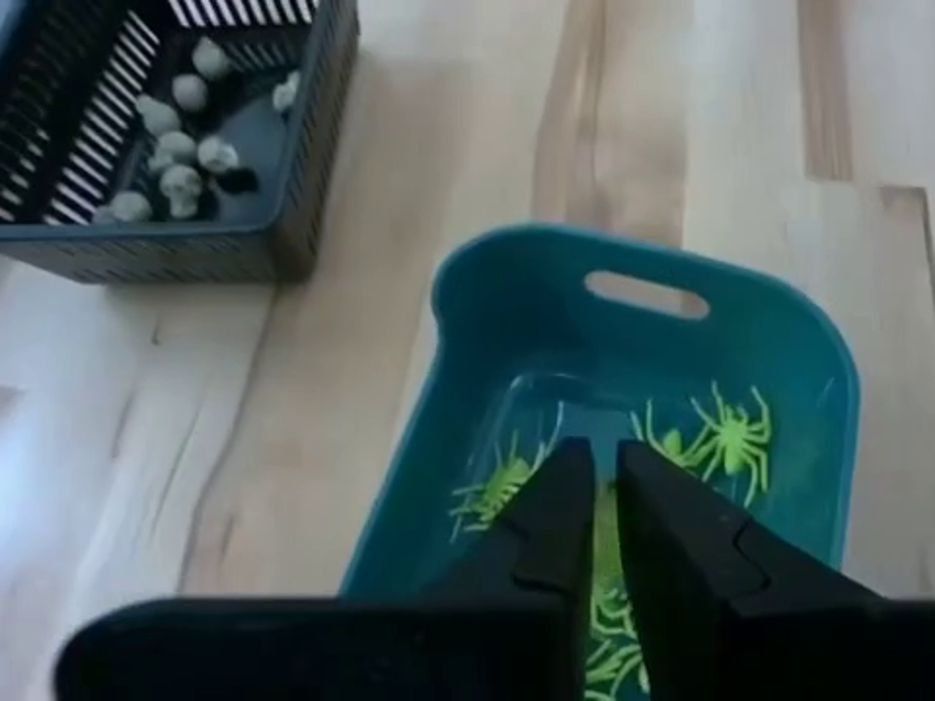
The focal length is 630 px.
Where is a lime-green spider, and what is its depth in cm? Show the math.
Location: (739, 439)
Edges: (703, 449), (770, 439)
Size in the image = √((770 - 703)² + (449 - 439)²) = 68 px
Real size ≈ 1.9 cm
Distance from the camera = focal length · real size / size in the image = 630 · 1.9 / 68 = 17.6 cm
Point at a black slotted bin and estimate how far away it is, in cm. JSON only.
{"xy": [49, 148], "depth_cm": 22.0}
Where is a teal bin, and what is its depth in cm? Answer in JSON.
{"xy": [565, 363], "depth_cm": 19.9}
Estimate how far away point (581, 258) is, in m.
0.16
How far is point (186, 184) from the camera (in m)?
0.23
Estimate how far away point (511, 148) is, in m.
0.25
